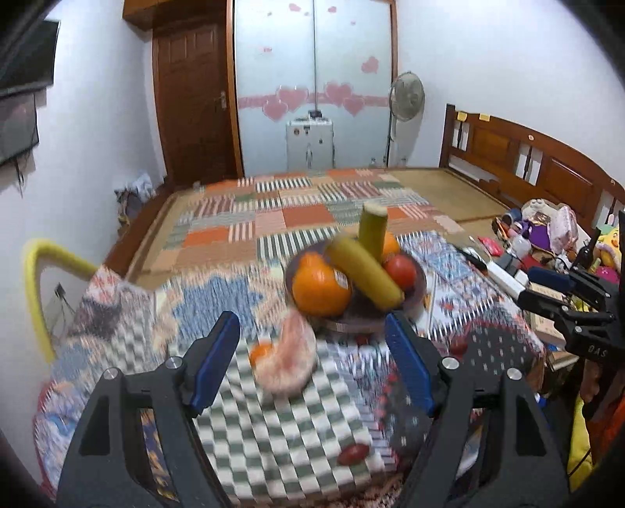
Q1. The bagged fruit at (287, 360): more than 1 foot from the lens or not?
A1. no

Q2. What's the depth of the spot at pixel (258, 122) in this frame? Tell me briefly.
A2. 6 feet, roughly.

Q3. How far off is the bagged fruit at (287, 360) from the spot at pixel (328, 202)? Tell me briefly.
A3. Close to 3 feet.

